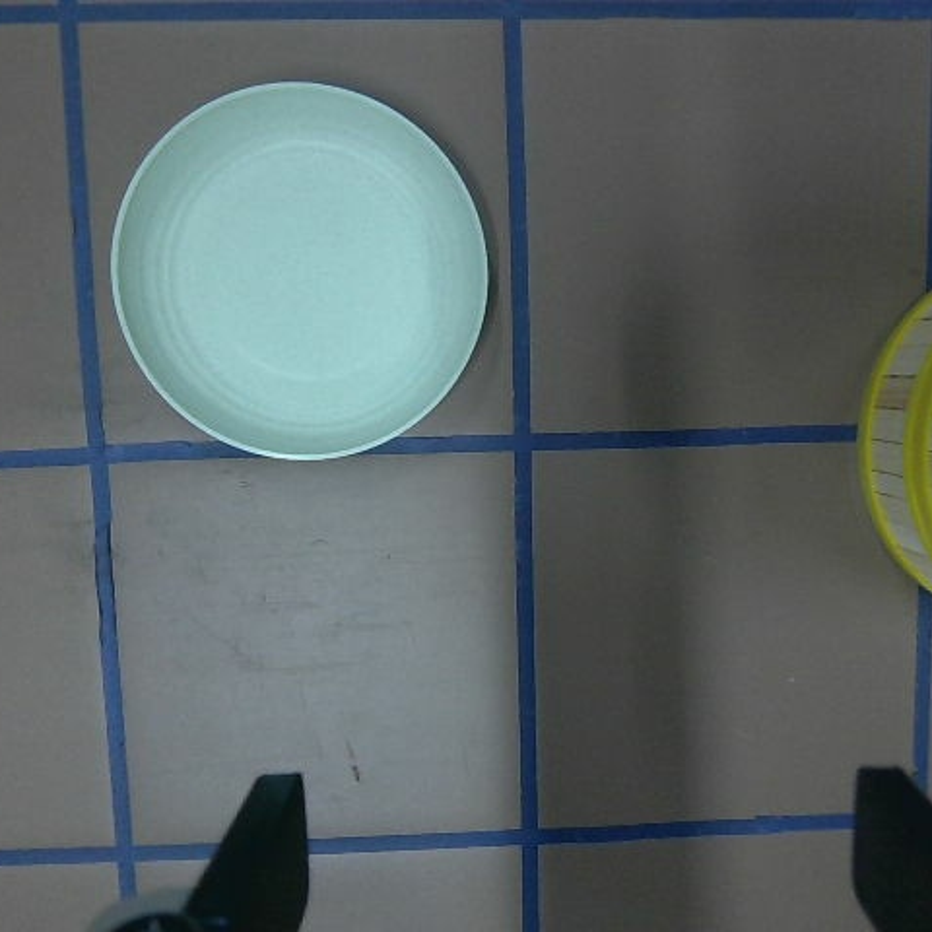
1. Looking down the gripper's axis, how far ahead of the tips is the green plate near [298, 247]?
Around 358 mm forward.
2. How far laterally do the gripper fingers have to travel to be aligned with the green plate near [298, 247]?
Estimate: 128 mm left.
